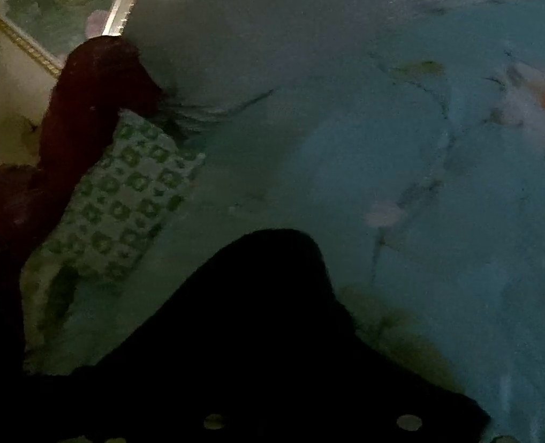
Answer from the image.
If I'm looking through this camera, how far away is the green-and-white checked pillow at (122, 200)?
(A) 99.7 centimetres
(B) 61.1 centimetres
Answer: B
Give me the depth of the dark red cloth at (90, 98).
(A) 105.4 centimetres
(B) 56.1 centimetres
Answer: B
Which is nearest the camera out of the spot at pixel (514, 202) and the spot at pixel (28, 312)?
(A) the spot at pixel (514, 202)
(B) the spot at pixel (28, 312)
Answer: A
